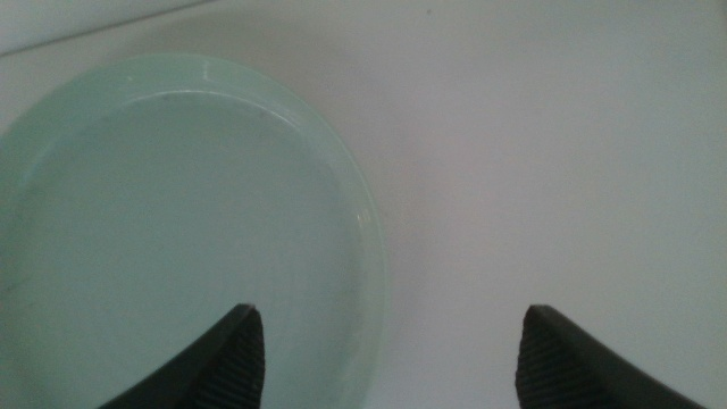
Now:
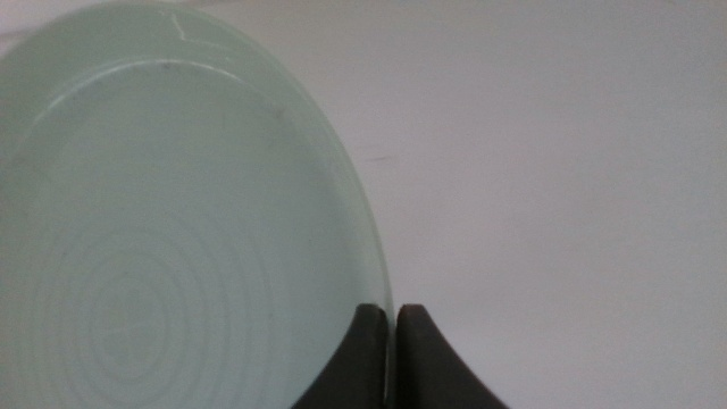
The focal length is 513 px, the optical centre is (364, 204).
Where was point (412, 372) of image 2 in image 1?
on the gripper
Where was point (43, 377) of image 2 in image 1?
out of view
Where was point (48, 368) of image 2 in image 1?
out of view
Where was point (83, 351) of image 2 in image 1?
out of view
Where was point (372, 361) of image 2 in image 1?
on the gripper
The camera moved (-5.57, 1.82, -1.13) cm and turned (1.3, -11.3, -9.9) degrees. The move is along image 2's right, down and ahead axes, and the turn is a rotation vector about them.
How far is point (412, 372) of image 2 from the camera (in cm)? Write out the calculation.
In image 1: it moves with the camera, so can't triangulate
Depth by eye ≈ 9.0 cm
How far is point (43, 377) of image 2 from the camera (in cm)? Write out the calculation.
In image 1: out of view, so can't triangulate
Depth by eye ≈ 17.7 cm
